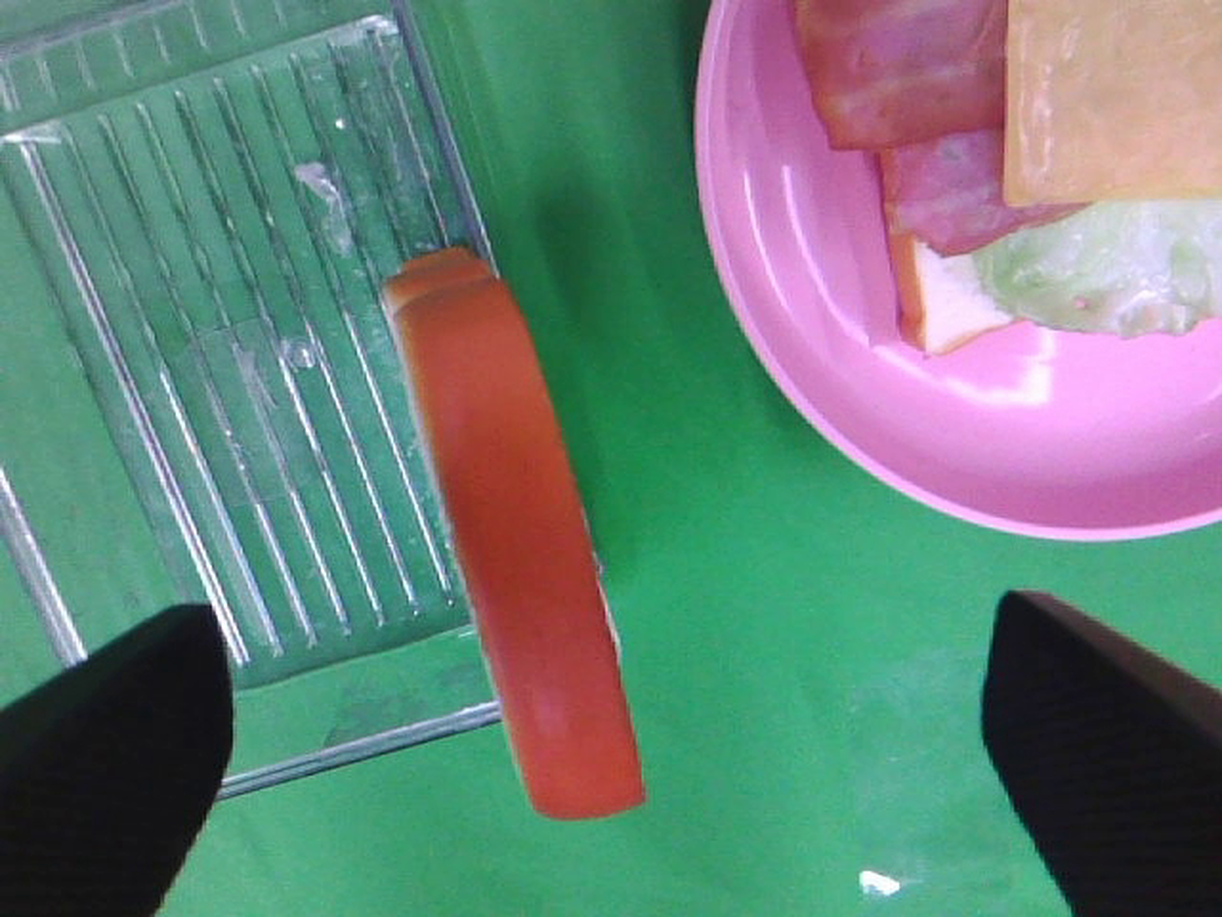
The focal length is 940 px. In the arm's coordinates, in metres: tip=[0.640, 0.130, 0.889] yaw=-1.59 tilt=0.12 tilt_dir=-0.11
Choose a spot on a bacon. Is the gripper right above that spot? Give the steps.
Bacon: at (940, 182)
Going straight down, the gripper lands at: (602, 588)
Gap right in the image ~ 0.084 m
Gap up in the image ~ 0.062 m
Image right, in the arm's axes = (cos(yaw), sin(yaw)) = (cos(-1.59), sin(-1.59)) = (-0.019, -1.000)
Image up, in the arm's axes = (-sin(yaw), cos(yaw)) = (1.000, -0.019)
Move = gap right * image right + gap up * image up = 0.084 * (-0.019, -1.000) + 0.062 * (1.000, -0.019) = (0.060, -0.085) m
Target = tip + move = (0.640, 0.130) + (0.060, -0.085) = (0.700, 0.045) m
Length of the move = sqrt(0.060**2 + (-0.085)**2) = 0.104 m
Lined up (within 0.02 m)? 0.104 >= 0.02, so no
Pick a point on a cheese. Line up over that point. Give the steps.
Cheese: at (1114, 115)
Going straight down, the gripper lands at: (602, 588)
Gap right in the image ~ 0.125 m
Gap up in the image ~ 0.077 m
Image right, in the arm's axes = (cos(yaw), sin(yaw)) = (cos(-1.59), sin(-1.59)) = (-0.019, -1.000)
Image up, in the arm's axes = (-sin(yaw), cos(yaw)) = (1.000, -0.019)
Move = gap right * image right + gap up * image up = 0.125 * (-0.019, -1.000) + 0.077 * (1.000, -0.019) = (0.075, -0.126) m
Target = tip + move = (0.640, 0.130) + (0.075, -0.126) = (0.715, 0.004) m
Length of the move = sqrt(0.075**2 + (-0.126)**2) = 0.147 m
Already lined up (within 0.02 m)? 0.147 >= 0.02, so no
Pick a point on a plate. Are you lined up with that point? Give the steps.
Plate: at (1033, 430)
Going straight down, the gripper lands at: (602, 588)
Gap right in the image ~ 0.123 m
Gap up in the image ~ -0.005 m (measured parallel to the ground, though from here the point appears above the landing spot)
Image right, in the arm's axes = (cos(yaw), sin(yaw)) = (cos(-1.59), sin(-1.59)) = (-0.019, -1.000)
Image up, in the arm's axes = (-sin(yaw), cos(yaw)) = (1.000, -0.019)
Move = gap right * image right + gap up * image up = 0.123 * (-0.019, -1.000) + (-0.005) * (1.000, -0.019) = (-0.007, -0.123) m
Target = tip + move = (0.640, 0.130) + (-0.007, -0.123) = (0.633, 0.007) m
Length of the move = sqrt((-0.007)**2 + (-0.123)**2) = 0.123 m
Lined up (within 0.02 m)? 0.123 >= 0.02, so no
